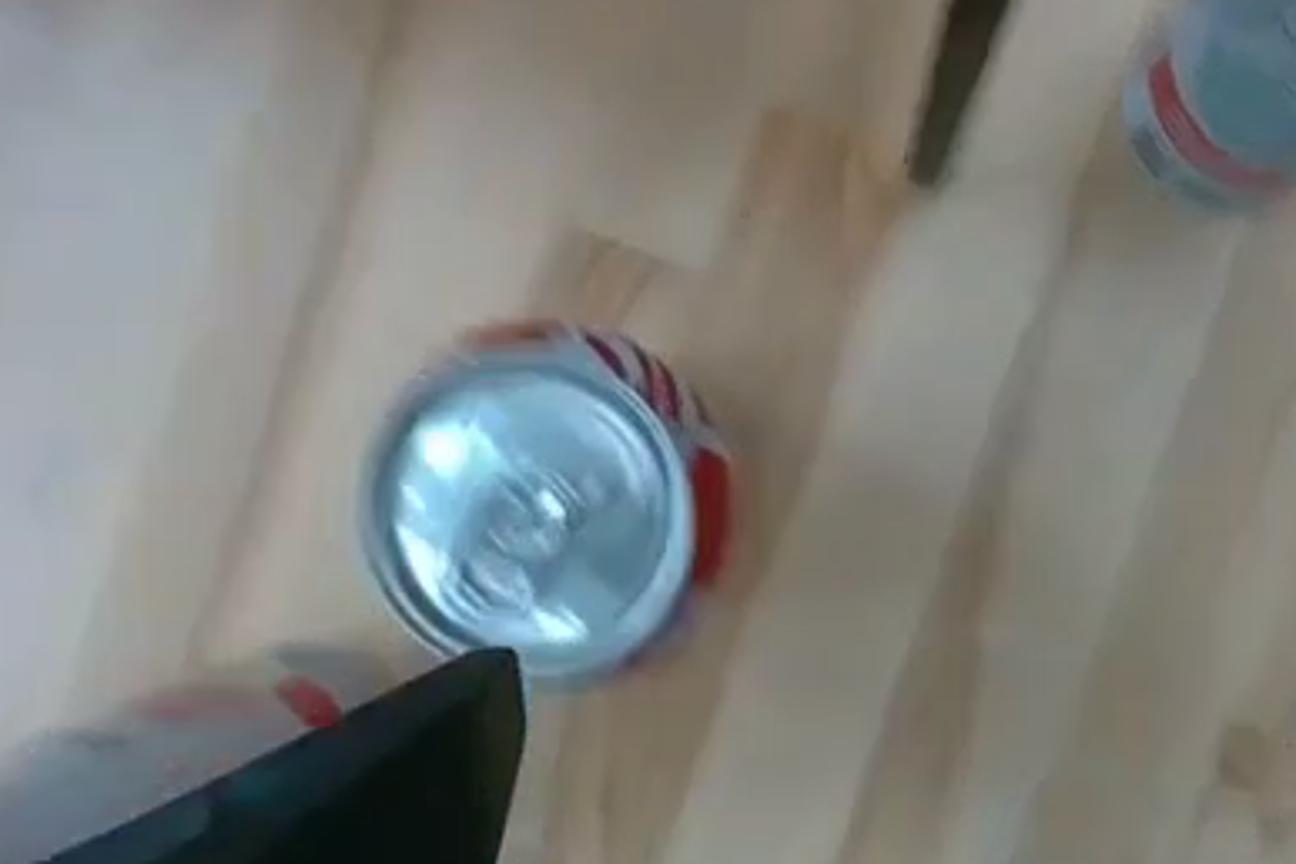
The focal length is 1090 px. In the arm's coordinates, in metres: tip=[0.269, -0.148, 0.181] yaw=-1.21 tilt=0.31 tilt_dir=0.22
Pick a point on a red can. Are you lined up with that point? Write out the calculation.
Red can: at (540, 524)
Spot straight below the gripper: (821, 549)
Gap right in the picture ≈ -0.049 m
Gap up in the picture ≈ 0.014 m
Picture right, in the arm's axes = (cos(yaw), sin(yaw)) = (cos(-1.21), sin(-1.21)) = (0.353, -0.936)
Picture up, in the arm's axes = (-sin(yaw), cos(yaw)) = (0.936, 0.353)
Move = gap right · picture right + gap up · picture up = -0.049 · (0.353, -0.936) + 0.014 · (0.936, 0.353) = (-0.004, 0.051) m
New position = tip + move = (0.269, -0.148) + (-0.004, 0.051) = (0.265, -0.097) m
Distance to move = √((-0.004)² + 0.051²) = 0.051 m
Lined up (within 0.02 m)? 0.051 ≥ 0.02, so no
